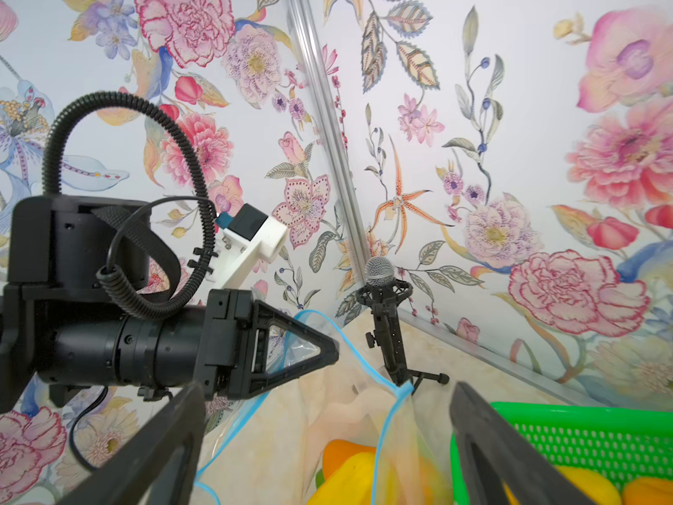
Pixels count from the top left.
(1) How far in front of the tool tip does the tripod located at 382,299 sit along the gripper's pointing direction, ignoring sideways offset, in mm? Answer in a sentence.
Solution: The gripper's remaining advance to be level with the tripod located at 382,299 is 311 millimetres.
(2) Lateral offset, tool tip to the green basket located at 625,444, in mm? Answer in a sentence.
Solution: Laterally, the green basket located at 625,444 lies away from the gripper tips by 315 millimetres to the right.
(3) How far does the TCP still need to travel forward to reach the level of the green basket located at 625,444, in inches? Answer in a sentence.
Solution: The along-axis distance from the fingertips to the green basket located at 625,444 works out to 4.8 inches.
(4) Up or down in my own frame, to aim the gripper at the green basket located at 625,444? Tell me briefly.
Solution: It's down.
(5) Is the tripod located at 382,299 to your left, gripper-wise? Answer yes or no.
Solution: no
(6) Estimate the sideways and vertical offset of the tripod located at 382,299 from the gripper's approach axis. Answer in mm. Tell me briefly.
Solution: You'd move 78 millimetres to the right and 197 millimetres down.
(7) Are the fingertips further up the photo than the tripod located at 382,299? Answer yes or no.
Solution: No.
